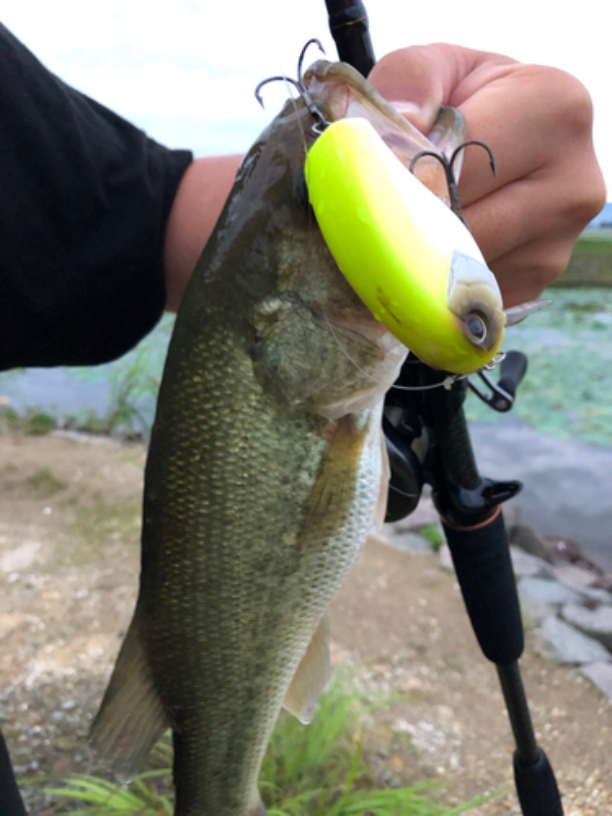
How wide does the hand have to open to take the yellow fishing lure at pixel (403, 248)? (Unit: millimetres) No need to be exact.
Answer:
31 millimetres.
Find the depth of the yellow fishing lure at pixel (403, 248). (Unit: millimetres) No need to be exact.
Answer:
243 millimetres.
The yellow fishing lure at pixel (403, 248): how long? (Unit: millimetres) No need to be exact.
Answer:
70 millimetres.
